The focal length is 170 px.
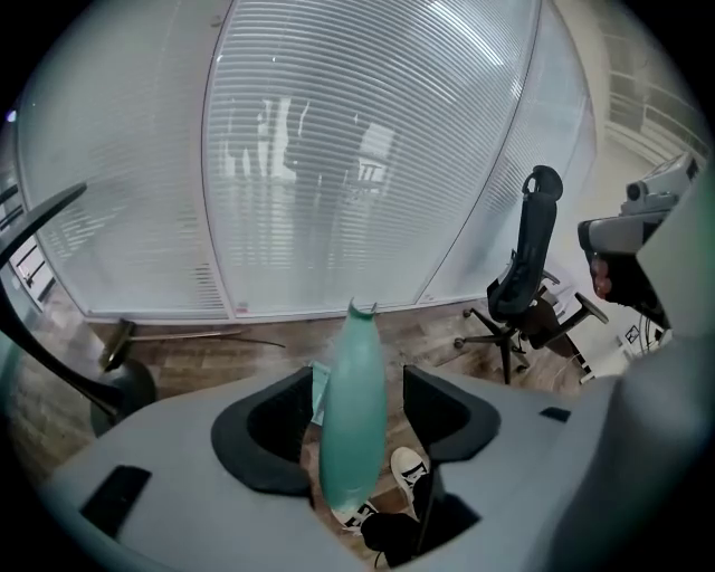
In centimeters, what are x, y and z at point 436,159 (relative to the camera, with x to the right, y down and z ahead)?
(28.7, -47.1, 51.0)

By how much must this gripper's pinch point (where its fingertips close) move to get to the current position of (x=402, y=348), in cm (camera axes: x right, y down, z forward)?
(23.5, 29.5, 78.1)

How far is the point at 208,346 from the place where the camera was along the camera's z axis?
57.5 cm

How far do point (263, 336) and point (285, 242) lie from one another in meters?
0.459

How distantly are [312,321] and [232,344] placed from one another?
400 millimetres

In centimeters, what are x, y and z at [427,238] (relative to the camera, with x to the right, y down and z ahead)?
(33.5, -23.1, 78.0)

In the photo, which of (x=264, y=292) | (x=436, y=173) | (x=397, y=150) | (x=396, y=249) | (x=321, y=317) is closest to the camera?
(x=397, y=150)

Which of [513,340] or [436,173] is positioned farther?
[513,340]

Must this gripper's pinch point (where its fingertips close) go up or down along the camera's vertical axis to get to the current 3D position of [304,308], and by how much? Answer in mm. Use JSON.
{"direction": "down", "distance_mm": 66}

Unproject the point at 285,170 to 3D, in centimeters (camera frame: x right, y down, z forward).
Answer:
(-21.0, -33.1, 40.6)

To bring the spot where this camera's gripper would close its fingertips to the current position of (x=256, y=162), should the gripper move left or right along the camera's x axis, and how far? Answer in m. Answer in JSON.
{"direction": "left", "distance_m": 0.290}

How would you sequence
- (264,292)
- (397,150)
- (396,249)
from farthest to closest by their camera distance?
1. (396,249)
2. (264,292)
3. (397,150)

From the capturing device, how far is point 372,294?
938 mm

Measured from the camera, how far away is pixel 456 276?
3.667 ft

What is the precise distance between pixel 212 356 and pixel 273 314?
0.338 metres

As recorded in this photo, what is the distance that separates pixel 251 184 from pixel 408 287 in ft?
3.016

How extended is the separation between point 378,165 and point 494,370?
1.370 m

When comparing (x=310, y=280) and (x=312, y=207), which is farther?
(x=310, y=280)

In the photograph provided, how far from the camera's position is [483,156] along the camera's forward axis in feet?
1.759

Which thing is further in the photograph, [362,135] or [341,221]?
[341,221]

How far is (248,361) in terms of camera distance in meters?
0.607

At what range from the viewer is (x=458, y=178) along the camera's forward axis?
589 mm

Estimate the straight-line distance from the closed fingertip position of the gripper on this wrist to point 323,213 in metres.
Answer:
0.540

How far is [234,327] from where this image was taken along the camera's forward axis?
68.2cm

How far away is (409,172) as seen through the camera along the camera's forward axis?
52.5 cm

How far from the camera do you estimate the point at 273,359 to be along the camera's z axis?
65.1cm

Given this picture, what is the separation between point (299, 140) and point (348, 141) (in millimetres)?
138
